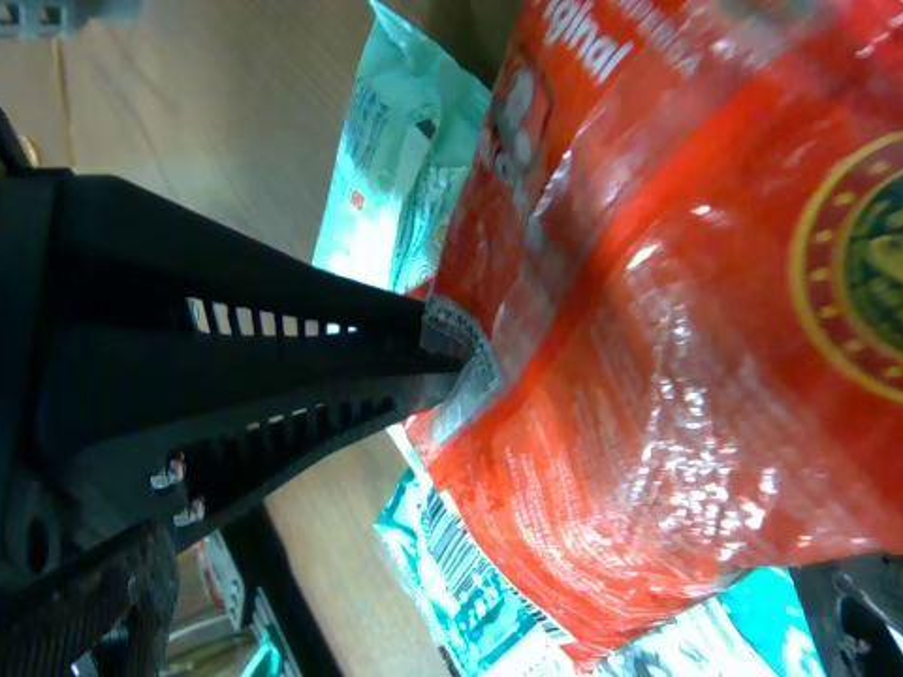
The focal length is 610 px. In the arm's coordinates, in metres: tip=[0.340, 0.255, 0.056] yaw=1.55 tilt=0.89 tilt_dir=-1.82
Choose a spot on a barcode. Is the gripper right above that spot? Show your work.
Barcode: pixel (463, 565)
Where the gripper would land: (540, 521)
Error right in the image ≈ -0.067 m
Error up in the image ≈ -0.062 m
Image right, in the arm's axes = (cos(yaw), sin(yaw)) = (cos(1.55), sin(1.55)) = (0.021, 1.000)
Image up, in the arm's axes = (-sin(yaw), cos(yaw)) = (-1.000, 0.021)
Move = error right · image right + error up · image up = -0.067 · (0.021, 1.000) + (-0.062) · (-1.000, 0.021) = (0.061, -0.068) m
New position = tip + move = (0.340, 0.255) + (0.061, -0.068) = (0.401, 0.187) m
Length of the move = √(0.061² + (-0.068)²) = 0.091 m
Lined up (within 0.02 m)? 0.091 ≥ 0.02, so no
